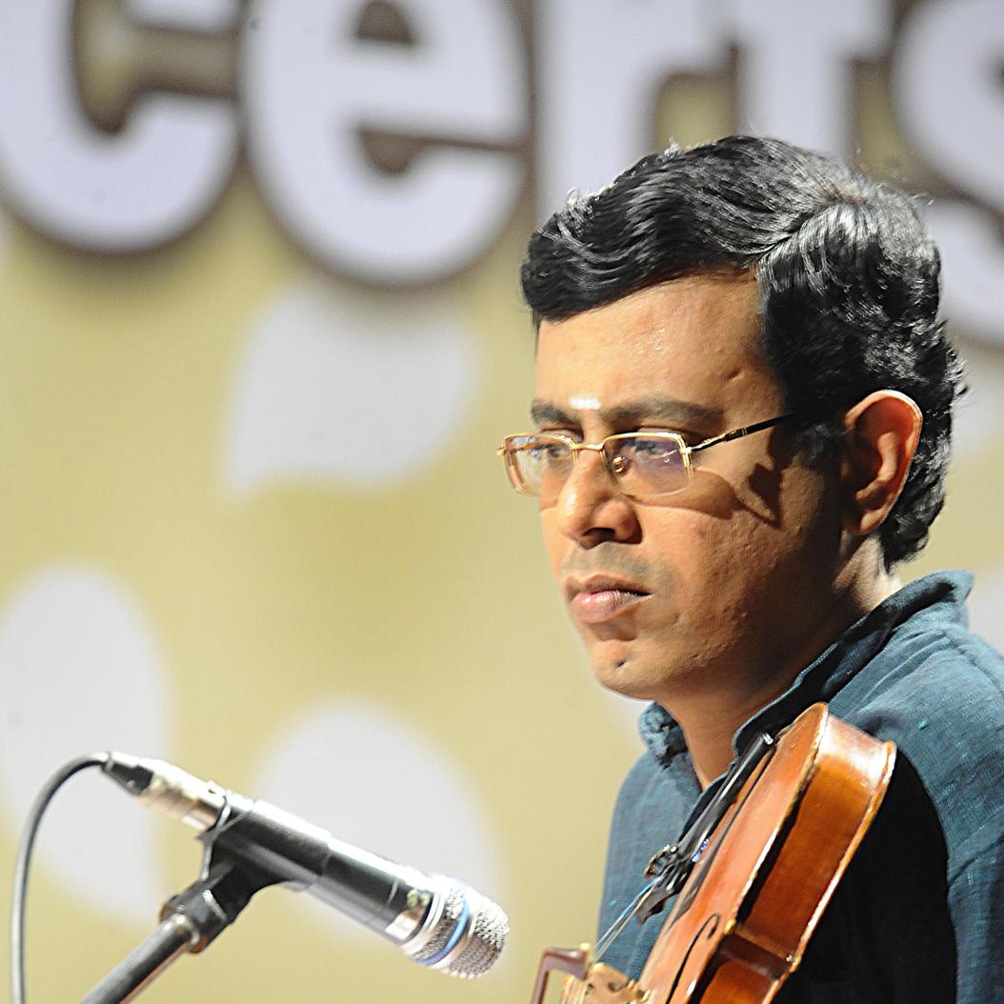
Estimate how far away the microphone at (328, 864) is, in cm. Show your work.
Opposite edges: (104, 773), (507, 938)
Actual span across the view ~ 21.0 cm
Span in pixels = sqrt((507 - 104)**2 + (938 - 773)**2) = 435 px
Focal length ~ 10740 px
Depth = focal length * actual span / span in pixels = 10740 * 21.0 / 435 = 518.5 cm
